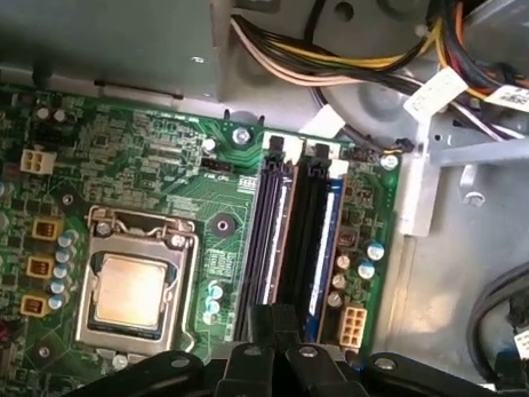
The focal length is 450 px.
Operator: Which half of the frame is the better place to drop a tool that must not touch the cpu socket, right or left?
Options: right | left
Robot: right
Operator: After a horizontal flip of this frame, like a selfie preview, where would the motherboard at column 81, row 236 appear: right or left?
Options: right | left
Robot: right
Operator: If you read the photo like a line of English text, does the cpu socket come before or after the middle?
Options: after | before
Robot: before
